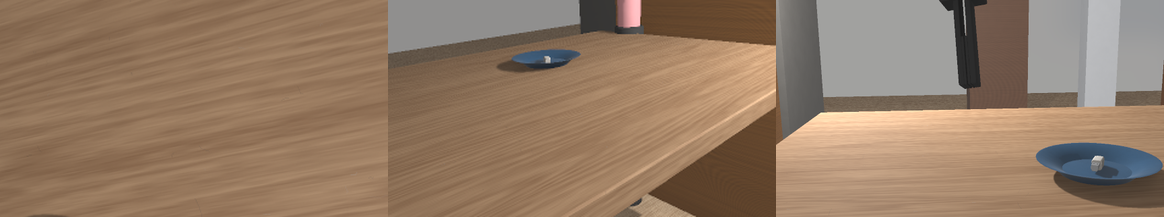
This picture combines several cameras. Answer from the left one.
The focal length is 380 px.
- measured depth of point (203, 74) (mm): 235
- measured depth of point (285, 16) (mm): 218
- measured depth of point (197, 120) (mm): 241
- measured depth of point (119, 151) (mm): 257
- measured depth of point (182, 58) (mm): 237
